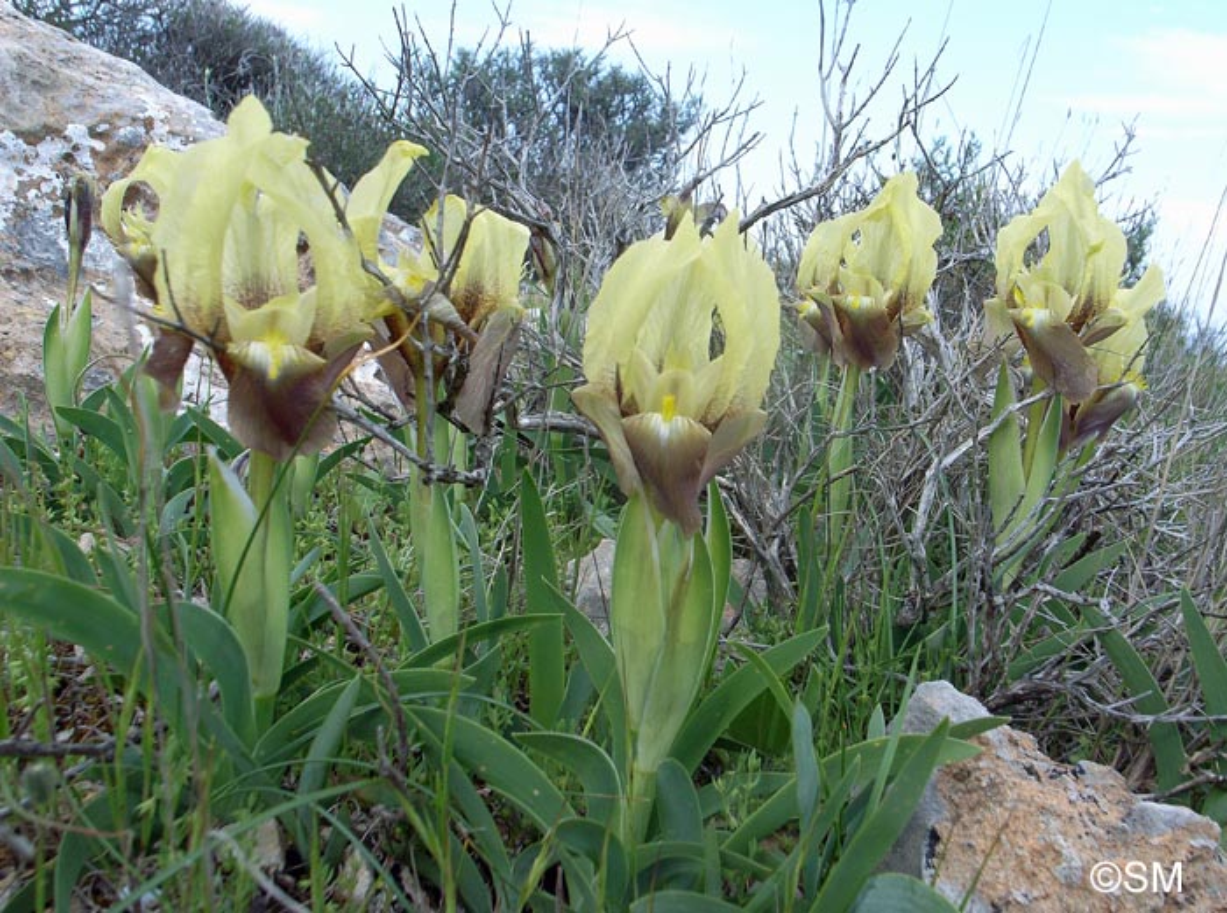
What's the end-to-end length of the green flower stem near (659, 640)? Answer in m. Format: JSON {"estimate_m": 0.08}
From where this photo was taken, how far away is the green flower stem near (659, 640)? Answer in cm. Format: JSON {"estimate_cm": 32}
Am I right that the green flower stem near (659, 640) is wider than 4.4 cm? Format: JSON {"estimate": false}
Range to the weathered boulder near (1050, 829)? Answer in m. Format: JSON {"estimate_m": 0.33}
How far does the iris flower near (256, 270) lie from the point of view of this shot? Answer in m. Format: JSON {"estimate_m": 0.31}
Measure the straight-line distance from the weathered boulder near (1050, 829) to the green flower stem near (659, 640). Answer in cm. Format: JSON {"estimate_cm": 10}
